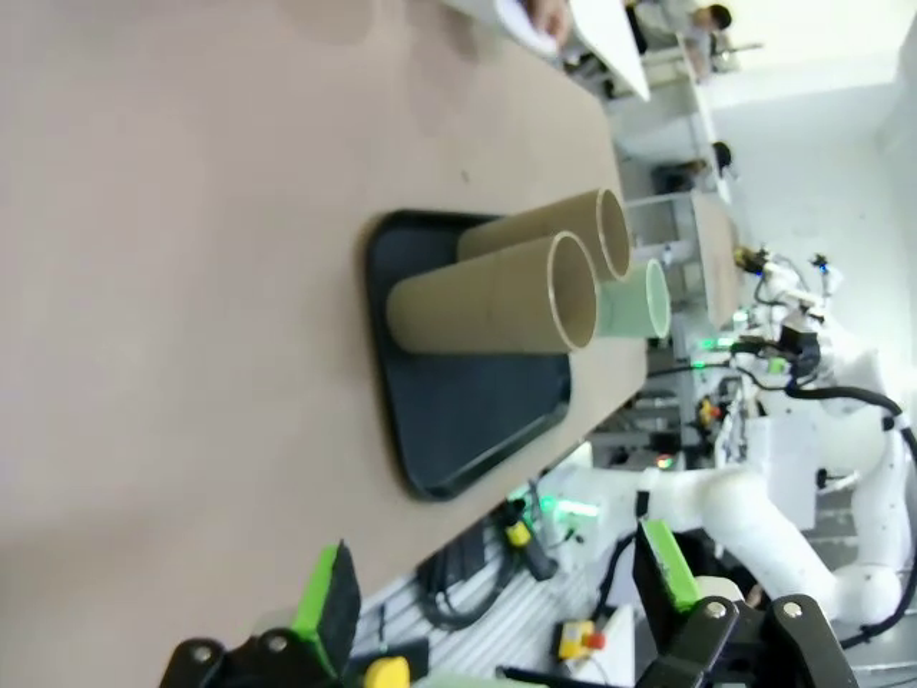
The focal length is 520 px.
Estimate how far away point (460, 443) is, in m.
0.500
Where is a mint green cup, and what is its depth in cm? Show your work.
Position in the image: (635, 304)
Endpoints: (633, 265), (633, 337)
Size in pixels = 337 - 265 = 72 px
Real size ≈ 7.8 cm
Depth = focal length × real size / size in pixels = 520 × 7.8 / 72 = 56.3 cm
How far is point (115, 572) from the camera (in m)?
0.233
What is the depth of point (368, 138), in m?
0.431
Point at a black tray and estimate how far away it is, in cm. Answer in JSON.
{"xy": [463, 412], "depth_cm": 50.7}
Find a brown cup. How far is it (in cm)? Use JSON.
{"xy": [526, 297], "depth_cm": 34.1}
